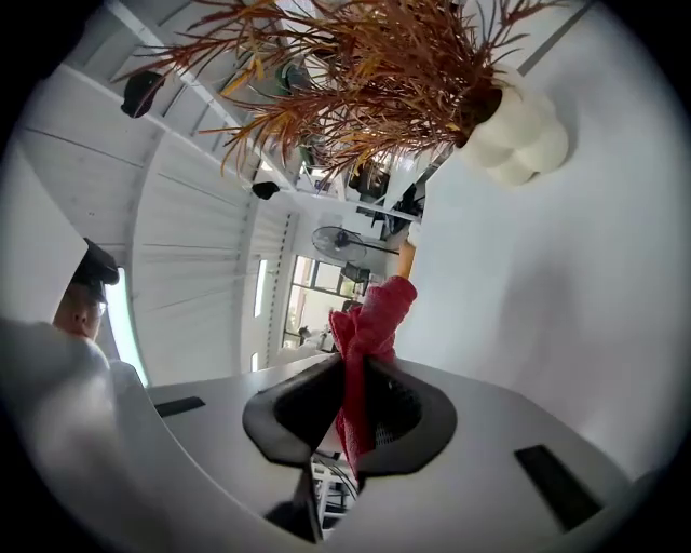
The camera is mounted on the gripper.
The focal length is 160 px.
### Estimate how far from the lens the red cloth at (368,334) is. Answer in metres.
I'd say 0.101 m.

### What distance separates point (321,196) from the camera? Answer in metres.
Approximately 1.266 m.

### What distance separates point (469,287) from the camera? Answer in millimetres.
177 mm or so.

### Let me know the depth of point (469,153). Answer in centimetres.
The depth is 10.4 cm.

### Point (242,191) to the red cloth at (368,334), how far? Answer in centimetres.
My estimate is 312.6 cm.

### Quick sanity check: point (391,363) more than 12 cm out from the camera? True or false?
false

